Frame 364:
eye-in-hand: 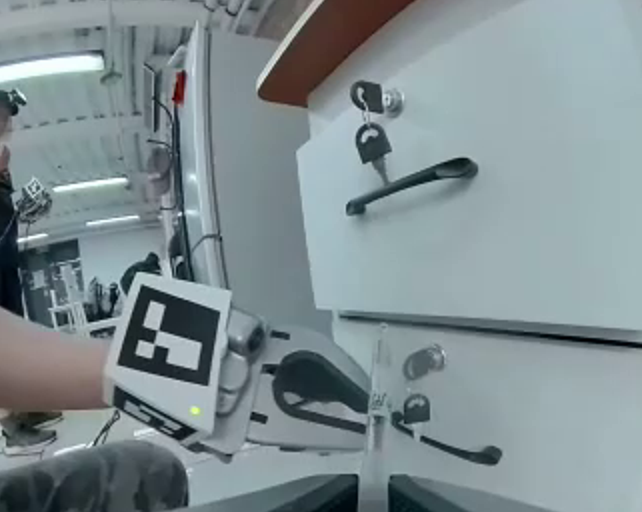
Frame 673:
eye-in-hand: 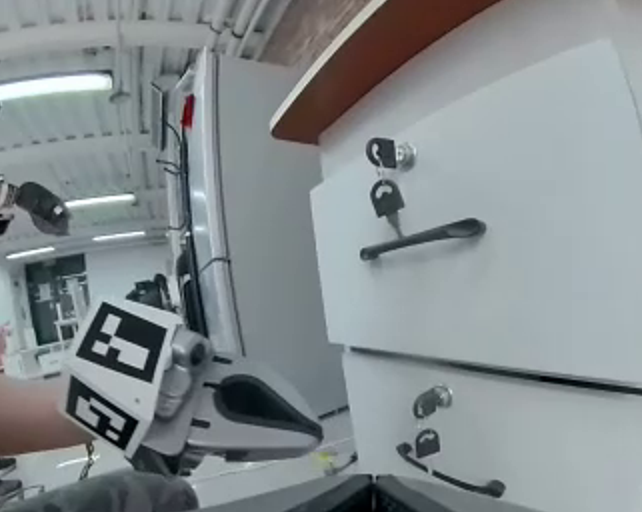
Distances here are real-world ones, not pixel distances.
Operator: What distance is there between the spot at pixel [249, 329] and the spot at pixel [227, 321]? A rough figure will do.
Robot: About 0.08 metres.
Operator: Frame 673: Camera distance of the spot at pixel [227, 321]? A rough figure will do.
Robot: About 1.08 metres.
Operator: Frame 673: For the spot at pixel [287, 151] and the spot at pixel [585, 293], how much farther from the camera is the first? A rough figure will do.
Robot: About 1.17 metres.
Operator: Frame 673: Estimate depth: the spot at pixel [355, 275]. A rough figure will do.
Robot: About 0.29 metres.
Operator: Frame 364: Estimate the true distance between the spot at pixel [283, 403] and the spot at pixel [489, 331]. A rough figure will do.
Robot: About 0.16 metres.
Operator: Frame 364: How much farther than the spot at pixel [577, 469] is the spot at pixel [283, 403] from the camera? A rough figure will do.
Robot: About 0.10 metres.
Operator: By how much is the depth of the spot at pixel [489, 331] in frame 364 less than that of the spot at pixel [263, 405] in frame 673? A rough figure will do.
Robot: 0.07 metres.
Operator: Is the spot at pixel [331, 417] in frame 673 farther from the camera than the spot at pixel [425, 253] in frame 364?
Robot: Yes.
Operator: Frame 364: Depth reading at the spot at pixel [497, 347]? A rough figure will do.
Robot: About 0.16 metres.
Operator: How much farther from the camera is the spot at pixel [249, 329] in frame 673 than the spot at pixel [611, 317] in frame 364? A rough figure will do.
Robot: 1.00 metres.
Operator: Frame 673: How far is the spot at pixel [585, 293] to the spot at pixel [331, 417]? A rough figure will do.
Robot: About 1.24 metres.
